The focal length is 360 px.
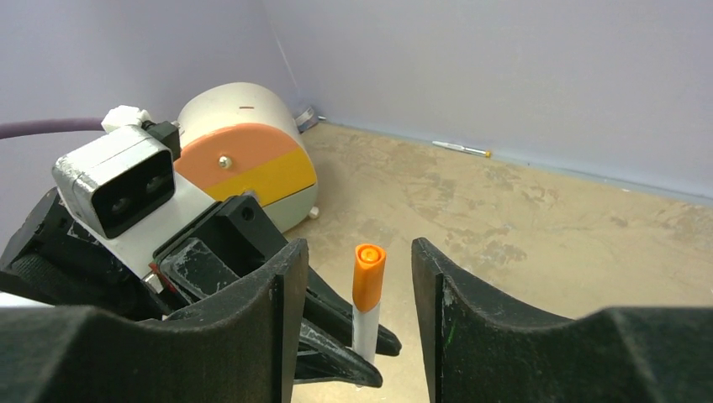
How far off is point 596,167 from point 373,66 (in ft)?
1.495

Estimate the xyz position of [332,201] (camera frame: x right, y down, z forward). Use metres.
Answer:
(-0.062, -0.009, 0.738)

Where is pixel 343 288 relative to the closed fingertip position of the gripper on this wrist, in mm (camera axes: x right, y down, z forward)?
(-31, 118, 446)

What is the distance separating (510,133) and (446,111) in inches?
5.10

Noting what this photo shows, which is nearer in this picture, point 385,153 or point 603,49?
point 603,49

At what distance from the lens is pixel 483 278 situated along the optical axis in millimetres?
545

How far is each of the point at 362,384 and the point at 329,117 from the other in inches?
32.38

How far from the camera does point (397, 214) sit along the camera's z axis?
670 mm

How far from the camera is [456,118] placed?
0.719 metres

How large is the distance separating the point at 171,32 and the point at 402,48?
1.400ft

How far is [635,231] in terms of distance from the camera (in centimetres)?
52.8

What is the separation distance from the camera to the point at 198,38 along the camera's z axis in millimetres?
702

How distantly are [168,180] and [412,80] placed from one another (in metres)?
0.609

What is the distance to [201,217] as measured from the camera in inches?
8.07

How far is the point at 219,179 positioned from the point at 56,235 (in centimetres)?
37.5

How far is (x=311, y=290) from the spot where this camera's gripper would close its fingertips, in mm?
65

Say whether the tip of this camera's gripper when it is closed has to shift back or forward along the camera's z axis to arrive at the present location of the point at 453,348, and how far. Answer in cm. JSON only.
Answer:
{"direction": "back", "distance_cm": 7.0}

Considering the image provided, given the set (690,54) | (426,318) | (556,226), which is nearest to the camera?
(426,318)

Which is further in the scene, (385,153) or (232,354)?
(385,153)

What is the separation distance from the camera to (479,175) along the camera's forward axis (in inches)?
26.79

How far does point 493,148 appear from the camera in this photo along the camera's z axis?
0.714 meters

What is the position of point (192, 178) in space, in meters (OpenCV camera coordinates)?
(-0.264, -0.043, 0.559)

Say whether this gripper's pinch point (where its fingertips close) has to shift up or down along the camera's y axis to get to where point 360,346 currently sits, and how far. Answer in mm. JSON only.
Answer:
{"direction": "down", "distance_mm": 54}

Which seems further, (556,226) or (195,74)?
(195,74)

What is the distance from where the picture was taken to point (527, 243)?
563 mm

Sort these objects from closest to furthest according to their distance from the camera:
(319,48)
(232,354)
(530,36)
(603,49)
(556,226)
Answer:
(232,354), (603,49), (530,36), (556,226), (319,48)

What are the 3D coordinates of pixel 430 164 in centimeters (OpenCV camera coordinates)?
(13.7, -8.4, 73.3)
